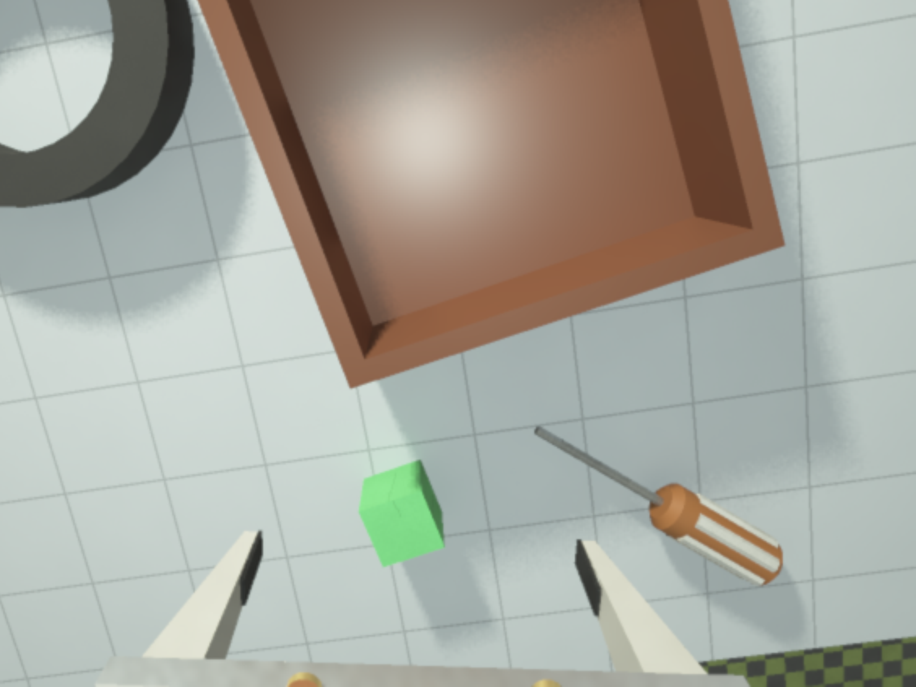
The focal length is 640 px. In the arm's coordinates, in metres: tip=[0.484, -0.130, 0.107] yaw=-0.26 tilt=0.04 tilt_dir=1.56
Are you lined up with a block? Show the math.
Block: pixel (401, 514)
Spot straight below the gripper: (417, 382)
Error right in the image ≈ -0.005 m
Error up in the image ≈ -0.041 m
Image right, in the arm's axes = (cos(yaw), sin(yaw)) = (cos(-0.26), sin(-0.26)) = (0.966, -0.257)
Image up, in the arm's axes = (-sin(yaw), cos(yaw)) = (0.257, 0.966)
Move = error right · image right + error up · image up = -0.005 · (0.966, -0.257) + (-0.041) · (0.257, 0.966) = (-0.015, -0.038) m
New position = tip + move = (0.484, -0.130) + (-0.015, -0.038) = (0.469, -0.168) m
Length of the move = √((-0.015)² + (-0.038)²) = 0.041 m
Lined up (within 0.02 m)? 0.041 ≥ 0.02, so no
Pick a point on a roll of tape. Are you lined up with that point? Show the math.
Roll of tape: pixel (122, 108)
Spot straight below the gripper: (417, 382)
Error right in the image ≈ -0.094 m
Error up in the image ≈ 0.096 m
Image right, in the arm's axes = (cos(yaw), sin(yaw)) = (cos(-0.26), sin(-0.26)) = (0.966, -0.257)
Image up, in the arm's axes = (-sin(yaw), cos(yaw)) = (0.257, 0.966)
Move = error right · image right + error up · image up = -0.094 · (0.966, -0.257) + 0.096 · (0.257, 0.966) = (-0.066, 0.117) m
New position = tip + move = (0.484, -0.130) + (-0.066, 0.117) = (0.418, -0.013) m
Length of the move = √((-0.066)² + 0.117²) = 0.134 m
Lined up (within 0.02 m)? 0.134 ≥ 0.02, so no
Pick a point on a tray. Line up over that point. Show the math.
Tray: pixel (484, 111)
Spot straight below the gripper: (417, 382)
Error right in the image ≈ 0.021 m
Error up in the image ≈ 0.098 m
Image right, in the arm's axes = (cos(yaw), sin(yaw)) = (cos(-0.26), sin(-0.26)) = (0.966, -0.257)
Image up, in the arm's axes = (-sin(yaw), cos(yaw)) = (0.257, 0.966)
Move = error right · image right + error up · image up = 0.021 · (0.966, -0.257) + 0.098 · (0.257, 0.966) = (0.045, 0.089) m
New position = tip + move = (0.484, -0.130) + (0.045, 0.089) = (0.529, -0.041) m
Length of the move = √(0.045² + 0.089²) = 0.100 m
Already lined up (within 0.02 m)? 0.100 ≥ 0.02, so no
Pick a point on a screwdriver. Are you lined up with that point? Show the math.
Screwdriver: pixel (697, 523)
Spot straight below the gripper: (417, 382)
Error right in the image ≈ 0.101 m
Error up in the image ≈ -0.044 m
Image right, in the arm's axes = (cos(yaw), sin(yaw)) = (cos(-0.26), sin(-0.26)) = (0.966, -0.257)
Image up, in the arm's axes = (-sin(yaw), cos(yaw)) = (0.257, 0.966)
Move = error right · image right + error up · image up = 0.101 · (0.966, -0.257) + (-0.044) · (0.257, 0.966) = (0.086, -0.068) m
New position = tip + move = (0.484, -0.130) + (0.086, -0.068) = (0.570, -0.198) m
Length of the move = √(0.086² + (-0.068)²) = 0.110 m
Lined up (within 0.02 m)? 0.110 ≥ 0.02, so no
